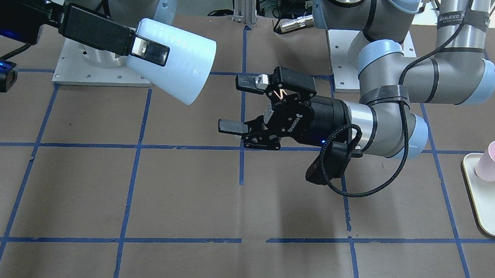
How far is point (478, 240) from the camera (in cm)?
87.6
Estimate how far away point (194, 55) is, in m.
0.448
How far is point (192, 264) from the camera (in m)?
0.826
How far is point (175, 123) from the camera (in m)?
0.997
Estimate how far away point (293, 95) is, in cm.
55.4
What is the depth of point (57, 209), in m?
0.869
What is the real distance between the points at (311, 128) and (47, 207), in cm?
64.3
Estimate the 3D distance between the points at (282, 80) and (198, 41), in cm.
11.3
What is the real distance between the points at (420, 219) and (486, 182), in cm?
20.0
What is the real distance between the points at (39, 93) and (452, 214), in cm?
106.9
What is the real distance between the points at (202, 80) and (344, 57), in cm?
75.8
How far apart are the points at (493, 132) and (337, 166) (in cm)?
69.8
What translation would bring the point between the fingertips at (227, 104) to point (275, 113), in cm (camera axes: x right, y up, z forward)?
6.6, -1.0, 0.9
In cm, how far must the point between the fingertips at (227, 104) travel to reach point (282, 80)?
9.1
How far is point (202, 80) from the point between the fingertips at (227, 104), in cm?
9.7
